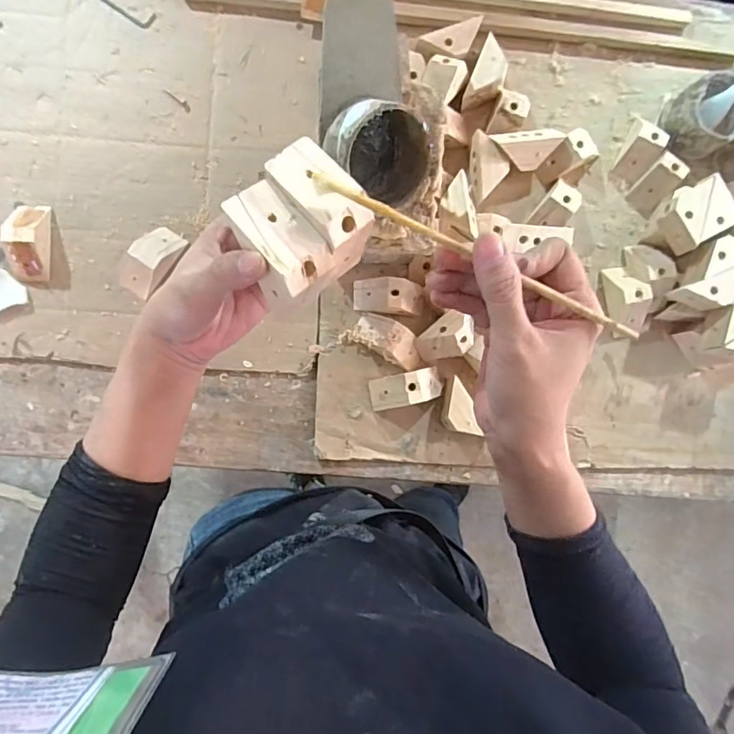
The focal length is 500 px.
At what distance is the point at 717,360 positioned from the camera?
61.3cm

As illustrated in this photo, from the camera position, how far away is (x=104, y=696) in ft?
0.636

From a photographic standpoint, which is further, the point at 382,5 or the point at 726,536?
the point at 726,536

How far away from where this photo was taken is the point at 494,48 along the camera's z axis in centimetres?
61.5

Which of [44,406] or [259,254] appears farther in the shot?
[44,406]

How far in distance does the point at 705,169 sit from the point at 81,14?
0.790 m

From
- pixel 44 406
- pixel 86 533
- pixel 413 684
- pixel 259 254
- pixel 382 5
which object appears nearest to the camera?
pixel 413 684

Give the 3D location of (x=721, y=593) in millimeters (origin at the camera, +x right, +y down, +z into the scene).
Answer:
(1084, 698, 1578)

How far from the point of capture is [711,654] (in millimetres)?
1600

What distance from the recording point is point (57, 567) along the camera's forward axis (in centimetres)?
33.1

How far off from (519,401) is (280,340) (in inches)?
14.21

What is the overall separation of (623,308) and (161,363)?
524 millimetres

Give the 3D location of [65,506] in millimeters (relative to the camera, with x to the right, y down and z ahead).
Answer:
(-214, 99, 343)

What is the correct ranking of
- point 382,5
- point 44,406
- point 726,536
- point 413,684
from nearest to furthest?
1. point 413,684
2. point 382,5
3. point 44,406
4. point 726,536

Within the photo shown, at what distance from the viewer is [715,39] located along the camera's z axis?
0.699 meters

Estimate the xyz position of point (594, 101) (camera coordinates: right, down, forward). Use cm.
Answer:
(28.8, -33.7, 66.6)

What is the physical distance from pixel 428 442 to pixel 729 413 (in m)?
0.381

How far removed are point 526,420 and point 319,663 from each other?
6.48 inches

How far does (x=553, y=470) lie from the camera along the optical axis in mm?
299

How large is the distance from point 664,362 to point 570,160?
0.891ft

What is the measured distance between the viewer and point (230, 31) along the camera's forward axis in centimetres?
61.1

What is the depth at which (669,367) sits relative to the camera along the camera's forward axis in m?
0.642

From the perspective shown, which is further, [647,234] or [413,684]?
[647,234]
